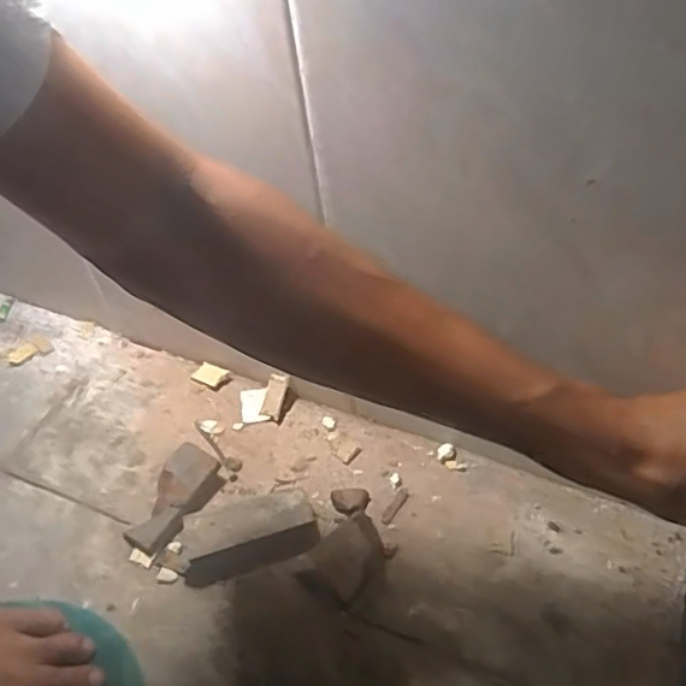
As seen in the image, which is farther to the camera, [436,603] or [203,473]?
[203,473]

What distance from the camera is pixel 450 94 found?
0.336 m

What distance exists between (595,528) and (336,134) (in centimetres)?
30.8

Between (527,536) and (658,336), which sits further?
(527,536)

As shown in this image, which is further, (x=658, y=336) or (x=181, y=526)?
(x=181, y=526)

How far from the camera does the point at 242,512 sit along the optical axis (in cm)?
47.6

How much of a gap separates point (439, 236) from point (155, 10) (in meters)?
0.201

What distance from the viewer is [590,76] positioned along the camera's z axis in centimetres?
29.8

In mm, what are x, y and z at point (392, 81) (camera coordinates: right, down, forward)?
(25, -133, 345)

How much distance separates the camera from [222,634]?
1.400ft

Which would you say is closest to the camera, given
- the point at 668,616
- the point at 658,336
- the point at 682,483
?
the point at 682,483

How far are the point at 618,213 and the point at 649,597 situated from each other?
0.806 ft

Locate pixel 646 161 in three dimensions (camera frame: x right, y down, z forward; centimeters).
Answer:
(14.0, -8.3, 31.2)

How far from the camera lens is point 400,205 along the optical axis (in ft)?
1.268

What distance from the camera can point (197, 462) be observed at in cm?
50.7

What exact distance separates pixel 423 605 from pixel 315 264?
0.797 ft

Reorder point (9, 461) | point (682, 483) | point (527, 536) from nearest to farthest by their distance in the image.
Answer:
point (682, 483), point (527, 536), point (9, 461)

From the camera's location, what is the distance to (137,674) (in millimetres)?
408

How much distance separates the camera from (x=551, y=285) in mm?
375

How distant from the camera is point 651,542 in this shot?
0.447 m

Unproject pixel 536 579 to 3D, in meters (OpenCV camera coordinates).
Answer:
(0.125, 0.153, 0.439)

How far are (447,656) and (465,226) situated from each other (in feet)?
0.836

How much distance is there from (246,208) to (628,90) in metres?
0.176
